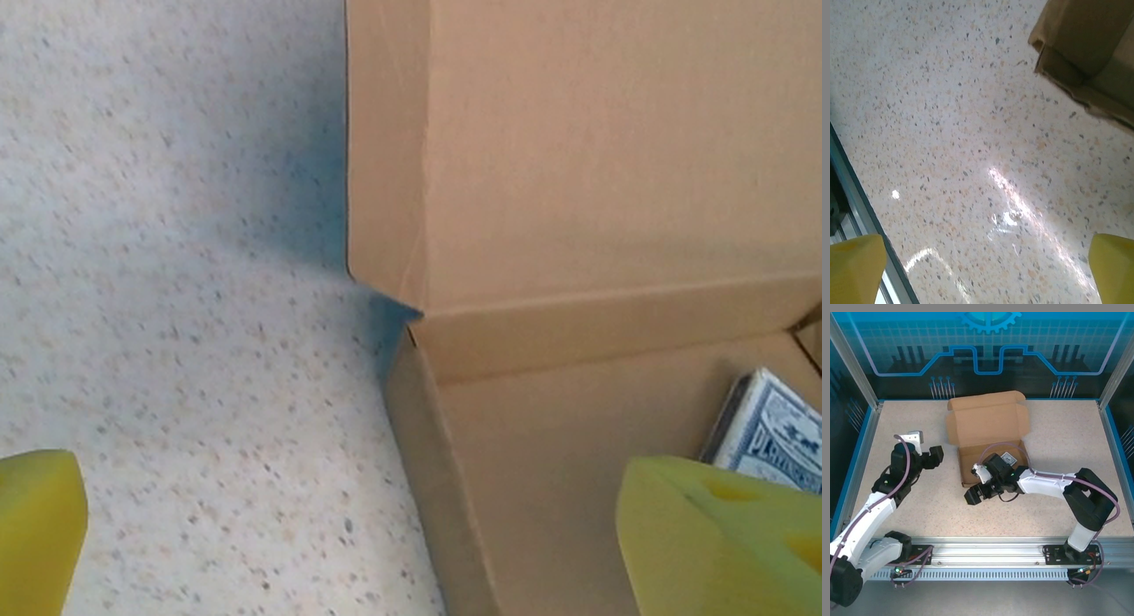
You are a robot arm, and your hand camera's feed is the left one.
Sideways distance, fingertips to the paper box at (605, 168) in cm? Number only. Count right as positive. 12
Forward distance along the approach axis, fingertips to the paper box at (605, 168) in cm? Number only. 23
